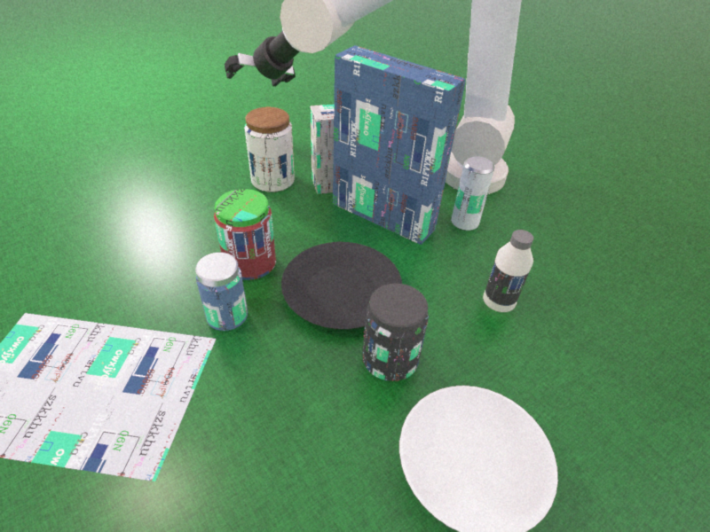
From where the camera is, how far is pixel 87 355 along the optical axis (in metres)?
0.687

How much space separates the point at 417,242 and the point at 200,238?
0.394 meters

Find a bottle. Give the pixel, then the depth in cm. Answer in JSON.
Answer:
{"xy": [509, 272], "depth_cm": 72.2}

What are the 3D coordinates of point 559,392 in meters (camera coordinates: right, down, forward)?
(0.285, 0.176, 0.677)

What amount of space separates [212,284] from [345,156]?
0.357 meters

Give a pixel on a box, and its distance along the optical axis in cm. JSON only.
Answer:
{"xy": [392, 139], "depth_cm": 79.3}

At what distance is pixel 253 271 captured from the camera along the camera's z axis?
0.789m

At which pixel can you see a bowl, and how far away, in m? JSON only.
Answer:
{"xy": [478, 461], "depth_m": 0.597}

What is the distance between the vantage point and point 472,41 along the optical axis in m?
0.859

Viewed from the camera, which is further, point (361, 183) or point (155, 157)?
point (155, 157)

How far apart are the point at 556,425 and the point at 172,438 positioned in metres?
0.494

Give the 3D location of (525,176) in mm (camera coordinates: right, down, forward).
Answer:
(375, -196, 1069)

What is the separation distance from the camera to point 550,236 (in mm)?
924

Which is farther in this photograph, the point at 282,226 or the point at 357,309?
the point at 282,226

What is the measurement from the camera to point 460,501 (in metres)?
0.561

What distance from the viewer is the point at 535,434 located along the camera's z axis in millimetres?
592

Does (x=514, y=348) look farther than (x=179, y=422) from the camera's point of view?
Yes

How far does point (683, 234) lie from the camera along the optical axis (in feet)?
3.101

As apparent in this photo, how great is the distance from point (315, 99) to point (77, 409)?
95.1 cm

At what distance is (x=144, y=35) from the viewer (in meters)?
1.574
